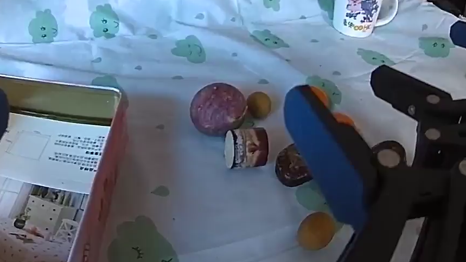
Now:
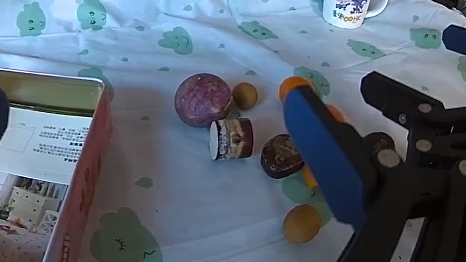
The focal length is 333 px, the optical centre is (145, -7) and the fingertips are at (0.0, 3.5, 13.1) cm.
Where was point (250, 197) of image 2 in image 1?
[265, 205]
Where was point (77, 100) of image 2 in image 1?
[91, 109]
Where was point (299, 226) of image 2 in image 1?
[314, 233]
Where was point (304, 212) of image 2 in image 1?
[318, 220]
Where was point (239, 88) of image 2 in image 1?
[253, 97]
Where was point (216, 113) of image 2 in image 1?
[231, 122]
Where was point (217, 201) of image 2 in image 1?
[232, 209]
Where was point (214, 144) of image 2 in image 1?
[230, 152]
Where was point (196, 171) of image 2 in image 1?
[211, 179]
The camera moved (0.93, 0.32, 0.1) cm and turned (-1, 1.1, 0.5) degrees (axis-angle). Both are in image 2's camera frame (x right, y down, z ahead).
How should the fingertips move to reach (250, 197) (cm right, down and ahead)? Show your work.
Match in image 1: (265, 205)
Lens distortion: too large to triangulate
Depth ≈ 20.0 cm
Right of the camera ≈ 7.7 cm
Down from the camera ≈ 14.8 cm
Offset = (right, down, depth) − fingertips = (7.7, 14.8, 20.0) − (0.0, 3.5, 13.1) = (7.7, 11.3, 6.9) cm
Would closing now pinch that exact spot? no
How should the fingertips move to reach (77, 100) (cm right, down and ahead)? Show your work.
Match in image 1: (91, 109)
Lens distortion: too large to triangulate
Depth ≈ 28.5 cm
Right of the camera ≈ -6.1 cm
Down from the camera ≈ 9.6 cm
Offset = (right, down, depth) − fingertips = (-6.1, 9.6, 28.5) − (0.0, 3.5, 13.1) = (-6.1, 6.1, 15.4) cm
Would closing now pinch that exact spot? no
